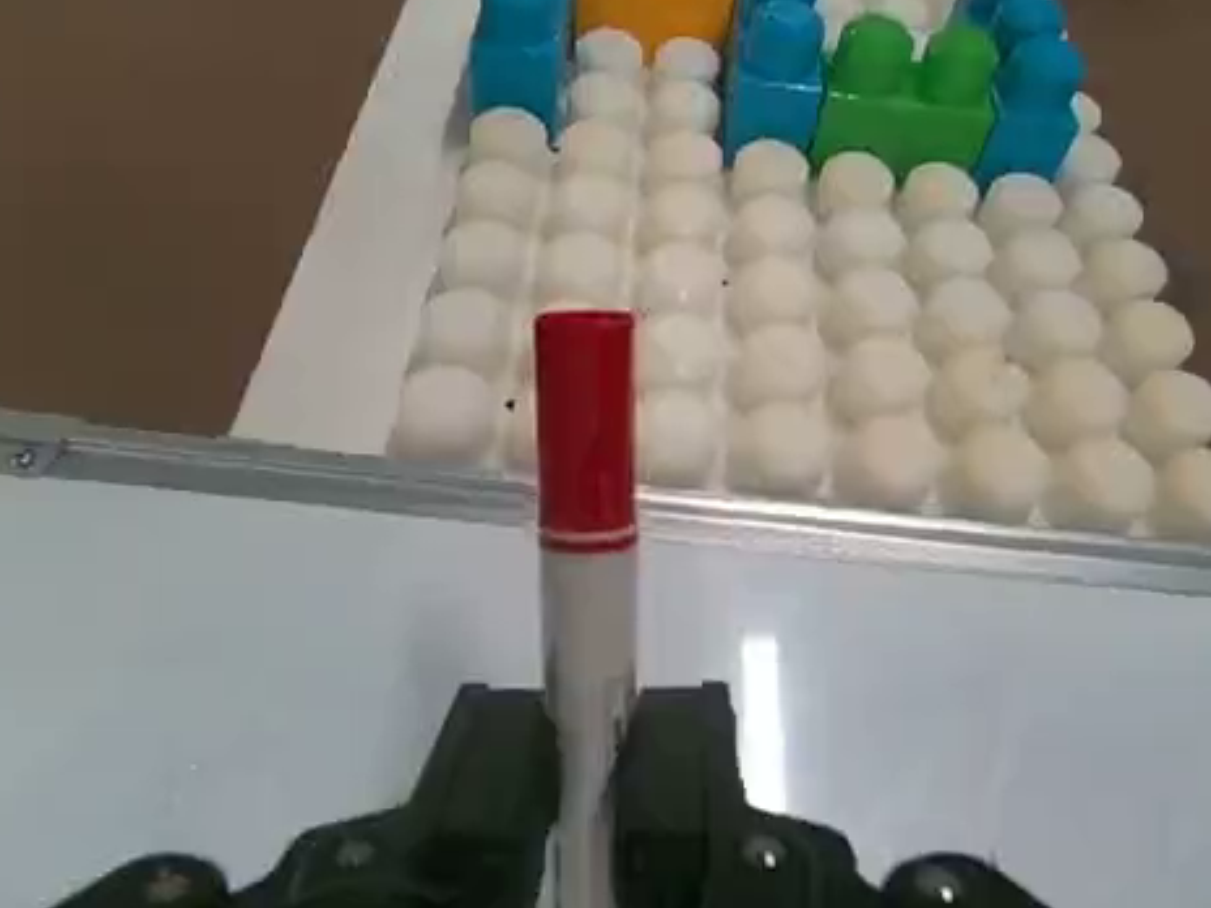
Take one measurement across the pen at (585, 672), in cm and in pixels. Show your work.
Real span ≈ 1.2 cm
Endpoints: (545, 673), (636, 672)
Span in the image = √((636 - 545)² + (673 - 672)²) = 91 px
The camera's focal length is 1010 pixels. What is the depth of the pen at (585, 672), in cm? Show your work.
Distance from the camera = focal length × real span / span in the image = 1010 × 1.2 / 91 = 13.3 cm
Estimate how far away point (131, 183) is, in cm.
35.4
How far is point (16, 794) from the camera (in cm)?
21.0
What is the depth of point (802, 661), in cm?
25.1
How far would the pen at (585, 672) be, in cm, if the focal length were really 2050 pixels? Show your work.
Distance from the camera = focal length × real span / span in the image = 2050 × 1.2 / 91 = 27.0 cm
